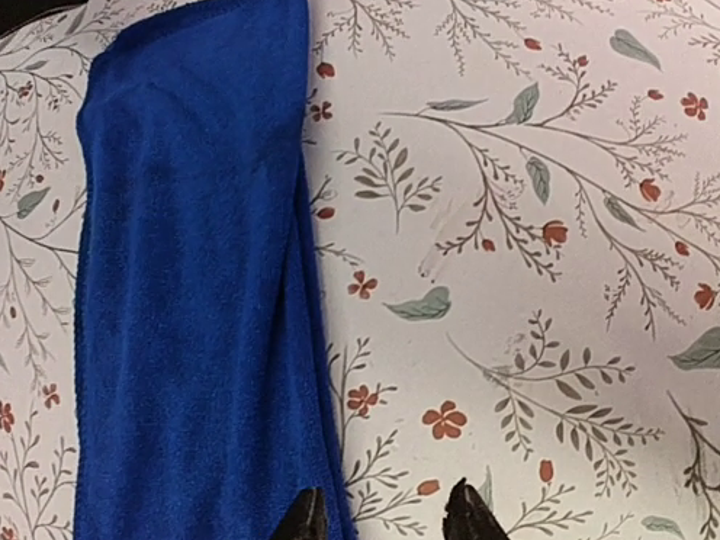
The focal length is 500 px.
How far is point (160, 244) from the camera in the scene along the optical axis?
0.23 metres

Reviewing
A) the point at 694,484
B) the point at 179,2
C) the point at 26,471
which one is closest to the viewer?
the point at 694,484

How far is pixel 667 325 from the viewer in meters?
0.19

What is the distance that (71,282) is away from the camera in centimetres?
24.9

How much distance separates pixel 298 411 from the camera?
0.20 meters

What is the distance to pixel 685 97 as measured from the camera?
0.677 feet

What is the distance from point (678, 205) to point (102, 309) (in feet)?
0.93

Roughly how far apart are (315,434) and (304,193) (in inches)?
4.27

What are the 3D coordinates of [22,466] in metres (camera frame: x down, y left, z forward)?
(0.116, 0.199, 0.229)

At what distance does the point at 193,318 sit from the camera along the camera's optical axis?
8.44 inches

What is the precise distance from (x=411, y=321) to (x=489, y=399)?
4.7 centimetres

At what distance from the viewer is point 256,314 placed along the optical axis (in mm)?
209

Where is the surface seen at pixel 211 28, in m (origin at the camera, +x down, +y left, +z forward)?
(-0.145, 0.091, 0.266)

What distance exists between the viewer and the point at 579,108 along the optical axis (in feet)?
0.71

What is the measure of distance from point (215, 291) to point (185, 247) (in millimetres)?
28

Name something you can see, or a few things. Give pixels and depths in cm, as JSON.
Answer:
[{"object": "towel", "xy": [235, 460], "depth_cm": 19.7}]

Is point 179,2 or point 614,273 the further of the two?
point 179,2

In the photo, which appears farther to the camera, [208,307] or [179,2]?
[179,2]
